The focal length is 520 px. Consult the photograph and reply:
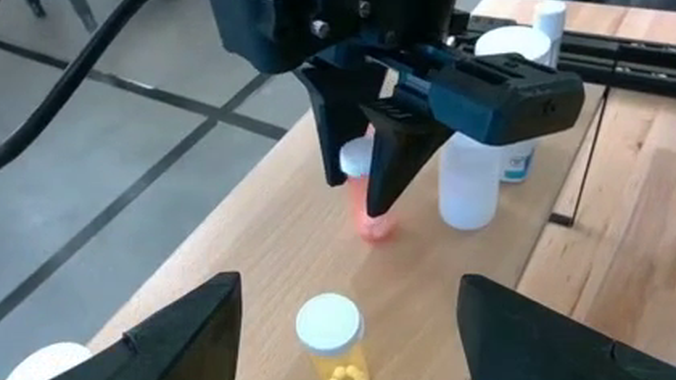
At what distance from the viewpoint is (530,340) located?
79 millimetres

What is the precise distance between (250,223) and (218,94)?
2108 millimetres

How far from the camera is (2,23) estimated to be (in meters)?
3.321

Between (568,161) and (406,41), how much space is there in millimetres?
165

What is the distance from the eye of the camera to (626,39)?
64.1 centimetres

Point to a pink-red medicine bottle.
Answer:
(369, 221)

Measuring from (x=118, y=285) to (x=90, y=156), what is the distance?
77.4cm

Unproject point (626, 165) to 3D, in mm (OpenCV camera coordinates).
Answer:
(282, -24, 523)

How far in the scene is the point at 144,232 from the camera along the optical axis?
1770 millimetres

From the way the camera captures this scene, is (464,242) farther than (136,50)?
No

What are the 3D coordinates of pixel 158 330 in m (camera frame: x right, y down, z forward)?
(-0.027, 0.021, 0.075)

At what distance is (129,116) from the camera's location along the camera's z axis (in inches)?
91.49

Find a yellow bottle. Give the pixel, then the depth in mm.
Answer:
[333,350], 202 mm

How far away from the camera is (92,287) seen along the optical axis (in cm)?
162.7

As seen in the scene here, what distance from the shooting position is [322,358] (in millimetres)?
209

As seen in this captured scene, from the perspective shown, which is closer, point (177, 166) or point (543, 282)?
point (543, 282)

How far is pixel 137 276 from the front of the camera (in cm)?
163.1

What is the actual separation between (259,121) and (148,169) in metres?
0.483

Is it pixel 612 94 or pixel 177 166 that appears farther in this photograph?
pixel 177 166
